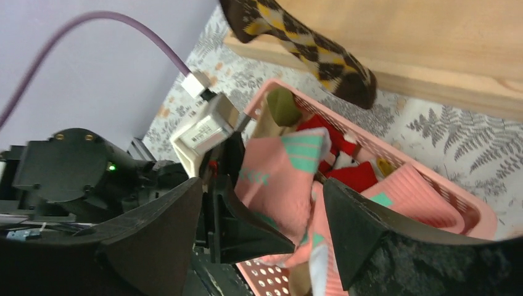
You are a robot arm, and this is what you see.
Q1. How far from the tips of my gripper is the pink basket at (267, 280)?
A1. approximately 8.4 inches

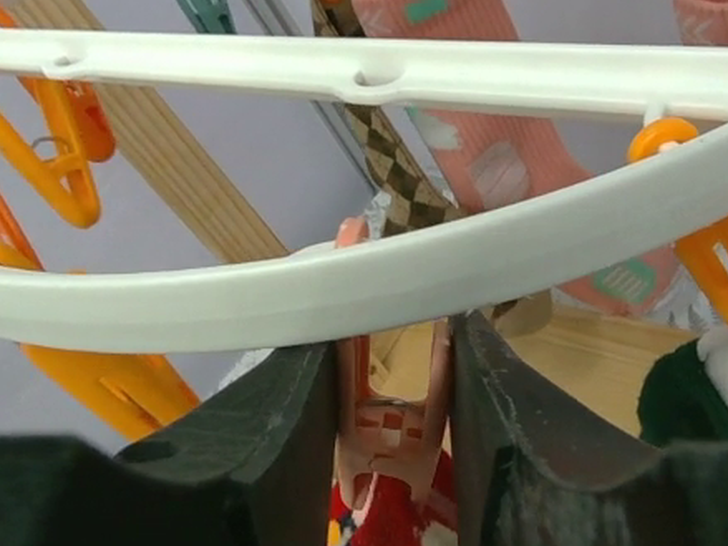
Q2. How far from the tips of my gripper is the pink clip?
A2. approximately 1.0 inches

